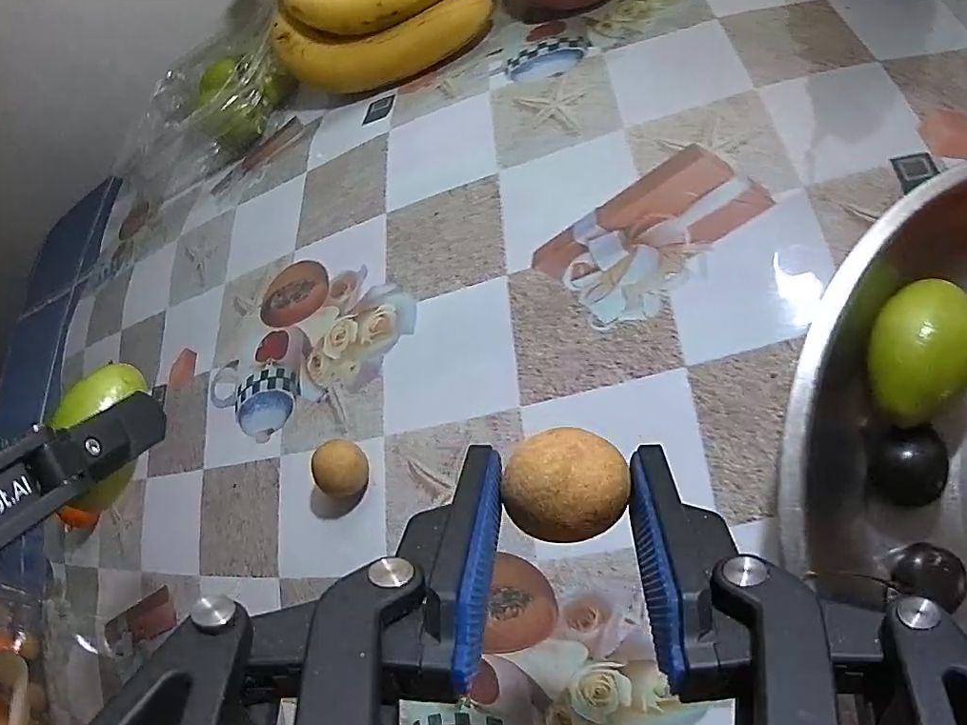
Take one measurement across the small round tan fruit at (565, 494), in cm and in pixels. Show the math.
Real span ≈ 2.3 cm
Edges: (565, 428), (565, 542)
Span in the image = 542 - 428 = 114 px
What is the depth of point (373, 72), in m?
0.344
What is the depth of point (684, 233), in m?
0.236
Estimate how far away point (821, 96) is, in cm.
23.8
